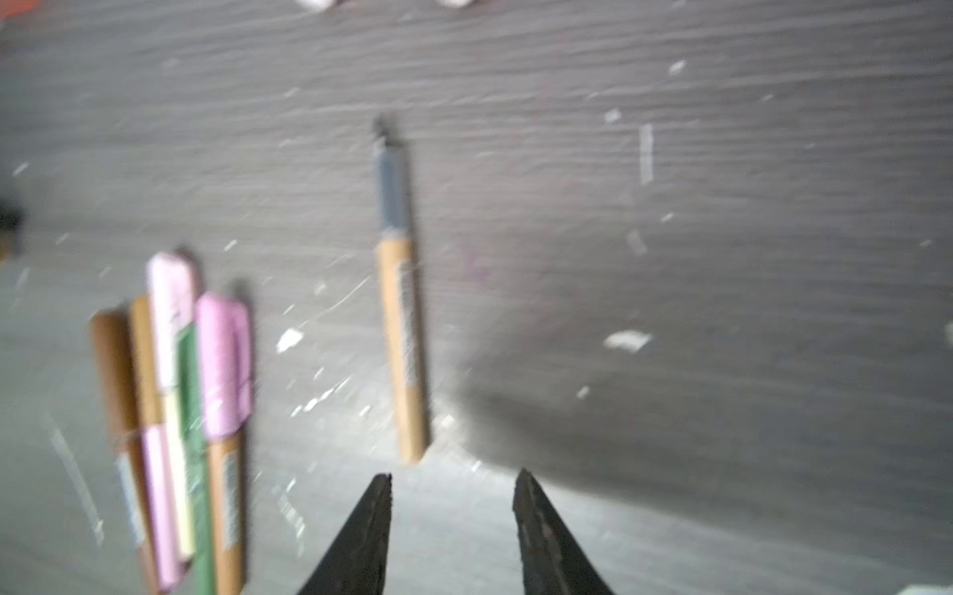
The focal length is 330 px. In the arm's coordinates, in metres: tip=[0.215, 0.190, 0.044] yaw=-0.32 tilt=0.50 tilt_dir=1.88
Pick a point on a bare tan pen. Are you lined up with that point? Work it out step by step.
Bare tan pen: pixel (402, 350)
Spot straight below the gripper: (481, 435)
Offset right in the image: about -0.028 m
Offset up in the image: about 0.031 m
Image right, in the arm's axes = (cos(yaw), sin(yaw)) = (cos(-0.32), sin(-0.32)) = (0.949, -0.315)
Image up, in the arm's axes = (-sin(yaw), cos(yaw)) = (0.315, 0.949)
Move = offset right * image right + offset up * image up = -0.028 * (0.949, -0.315) + 0.031 * (0.315, 0.949) = (-0.017, 0.038) m
Goal = tip + move = (0.215, 0.190) + (-0.017, 0.038) = (0.198, 0.228) m
Distance to move = sqrt((-0.017)^2 + 0.038^2) = 0.042 m
Lined up (within 0.02 m)? 0.042 >= 0.02, so no
